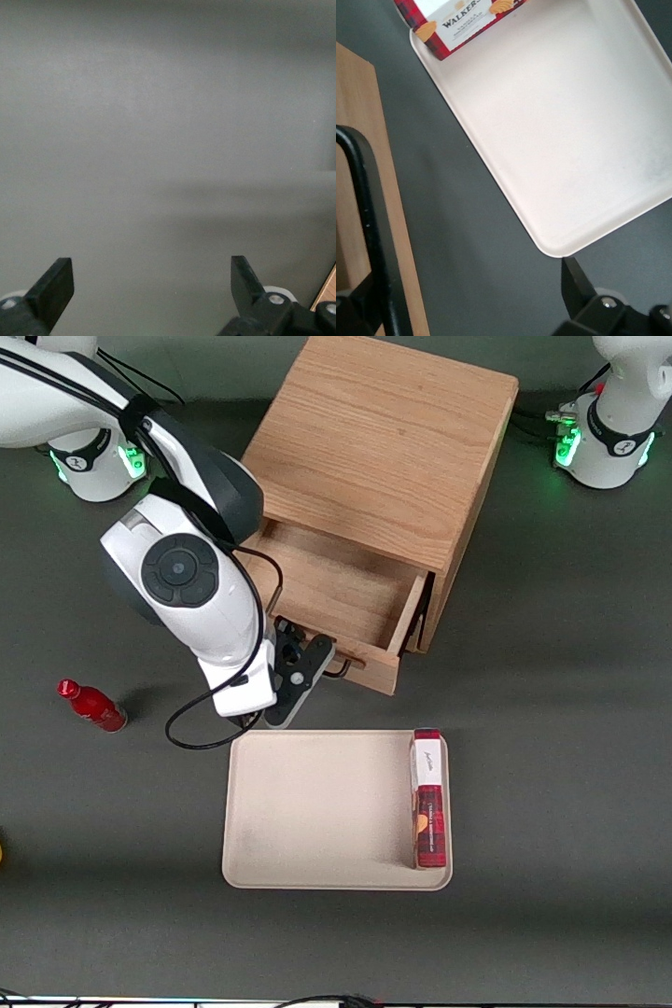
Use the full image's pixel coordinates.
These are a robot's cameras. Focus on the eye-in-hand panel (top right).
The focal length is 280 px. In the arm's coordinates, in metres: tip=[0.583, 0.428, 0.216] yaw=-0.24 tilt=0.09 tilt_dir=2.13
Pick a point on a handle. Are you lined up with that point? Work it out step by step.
Handle: pixel (363, 210)
Where the gripper would land: (500, 194)
Error right in the picture ≈ -0.042 m
Error up in the picture ≈ 0.038 m (measured in the arm's xy plane; from this camera angle, the point appears below the landing spot)
Picture right, in the arm's axes = (cos(yaw), sin(yaw)) = (cos(-0.24), sin(-0.24)) = (0.971, -0.238)
Picture up, in the arm's axes = (-sin(yaw), cos(yaw)) = (0.238, 0.971)
Move = error right · picture right + error up · picture up = -0.042 · (0.971, -0.238) + 0.038 · (0.238, 0.971) = (-0.032, 0.047) m
Goal = tip + move = (0.583, 0.428) + (-0.032, 0.047) = (0.551, 0.475) m
Length of the move = √((-0.032)² + 0.047²) = 0.057 m
Lined up (within 0.02 m)? 0.057 ≥ 0.02, so no
